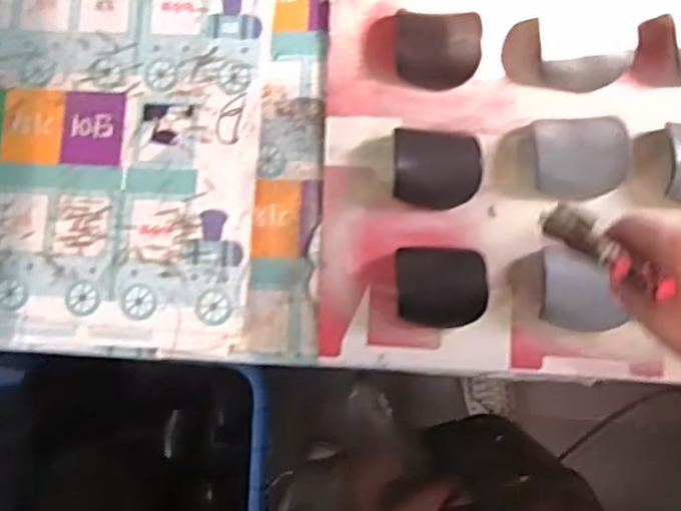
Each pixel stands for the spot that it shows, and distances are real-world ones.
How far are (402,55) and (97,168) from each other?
366mm

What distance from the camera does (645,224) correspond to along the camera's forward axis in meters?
0.465

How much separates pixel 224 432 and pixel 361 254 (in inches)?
28.88

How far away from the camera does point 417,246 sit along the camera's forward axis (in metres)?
0.729

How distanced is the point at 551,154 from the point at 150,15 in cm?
48.1

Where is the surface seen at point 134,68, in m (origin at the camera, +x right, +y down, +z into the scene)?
(-0.240, -0.217, 0.795)

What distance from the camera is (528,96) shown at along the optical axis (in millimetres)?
752

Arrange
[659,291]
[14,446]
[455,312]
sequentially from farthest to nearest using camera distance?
[14,446] > [455,312] > [659,291]

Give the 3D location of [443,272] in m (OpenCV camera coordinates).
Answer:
(0.105, 0.017, 0.704)

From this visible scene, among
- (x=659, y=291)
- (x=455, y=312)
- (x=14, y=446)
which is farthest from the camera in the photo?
(x=14, y=446)

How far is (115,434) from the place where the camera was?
1267mm

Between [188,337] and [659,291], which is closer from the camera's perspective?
[659,291]

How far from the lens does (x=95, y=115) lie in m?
0.794

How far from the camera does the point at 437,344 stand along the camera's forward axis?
0.731 meters

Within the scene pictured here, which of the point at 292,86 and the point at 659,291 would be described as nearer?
the point at 659,291

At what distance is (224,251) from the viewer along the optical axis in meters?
0.754

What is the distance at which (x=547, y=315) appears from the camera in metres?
0.697

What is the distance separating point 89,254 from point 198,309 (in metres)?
0.141

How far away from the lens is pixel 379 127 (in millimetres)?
755

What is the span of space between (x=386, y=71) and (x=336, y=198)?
155mm

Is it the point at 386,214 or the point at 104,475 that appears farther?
the point at 104,475

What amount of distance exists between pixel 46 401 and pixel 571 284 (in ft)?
3.420

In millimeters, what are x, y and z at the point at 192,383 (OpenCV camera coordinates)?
(-289, 249, 1335)
